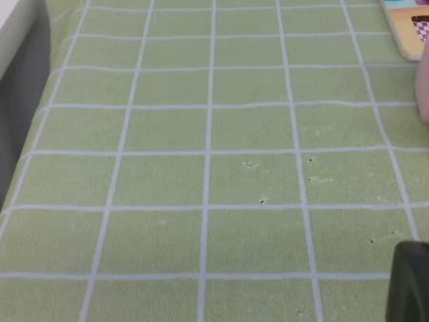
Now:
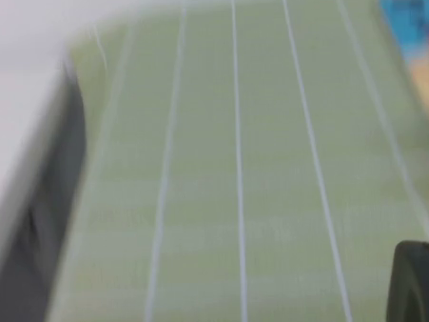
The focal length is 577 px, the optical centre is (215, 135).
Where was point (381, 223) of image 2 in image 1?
[349, 160]
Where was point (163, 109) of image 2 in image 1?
[136, 31]
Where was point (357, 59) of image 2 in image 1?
[339, 8]
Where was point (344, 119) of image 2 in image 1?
[321, 62]
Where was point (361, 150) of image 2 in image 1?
[336, 91]
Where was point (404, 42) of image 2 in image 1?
out of view
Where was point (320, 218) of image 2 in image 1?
[288, 150]
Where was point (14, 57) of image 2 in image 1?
out of view
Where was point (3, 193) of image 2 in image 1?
out of view
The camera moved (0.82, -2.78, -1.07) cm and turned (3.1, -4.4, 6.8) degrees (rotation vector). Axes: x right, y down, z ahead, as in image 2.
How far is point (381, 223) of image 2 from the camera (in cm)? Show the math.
Same point in image 1: (349, 160)
Lens distortion: small
Corrected for the turn = (349, 160) rotated by (-3.1, 4.4, -6.8) degrees = (401, 173)
Disparity in y = 173 - 223 = -50 px
Pixels from centre = 173 - 135 = 38 px
Depth = (focal length * move down - pixels from centre * move ahead) / disparity = (577 * (-2.78) - 38 * (-1.07)) / (-50) = (-1604.06 - (-40.66)) / (-50) = -1563.4 / (-50) = 31.3 cm
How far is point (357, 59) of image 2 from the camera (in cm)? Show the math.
Same point in image 1: (339, 8)
Lens distortion: small
Corrected for the turn = (339, 8) rotated by (-3.1, 4.4, -6.8) degrees = (370, 22)
Disparity in y = 22 - 59 = -37 px
Pixels from centre = 22 - 135 = -113 px
Depth = (focal length * move down - pixels from centre * move ahead) / disparity = (577 * (-2.78) - (-113) * (-1.07)) / (-37) = (-1604.06 - 120.91) / (-37) = -1724.97 / (-37) = 46.6 cm
